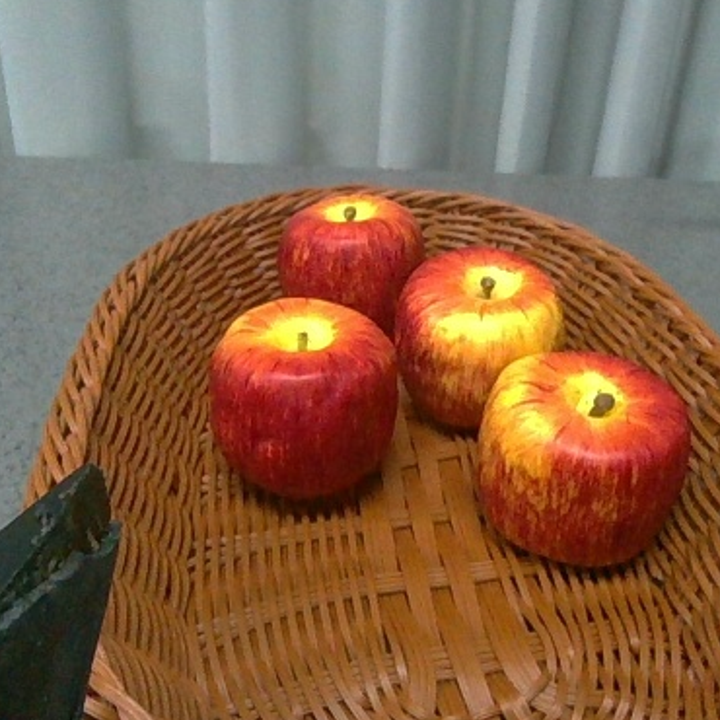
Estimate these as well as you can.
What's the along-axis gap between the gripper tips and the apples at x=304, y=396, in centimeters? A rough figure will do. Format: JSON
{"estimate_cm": 13}
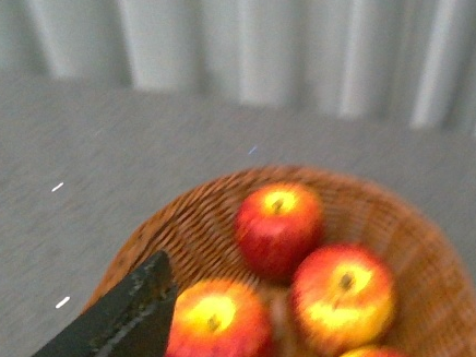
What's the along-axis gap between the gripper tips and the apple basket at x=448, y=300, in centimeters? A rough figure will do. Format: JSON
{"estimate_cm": 12}
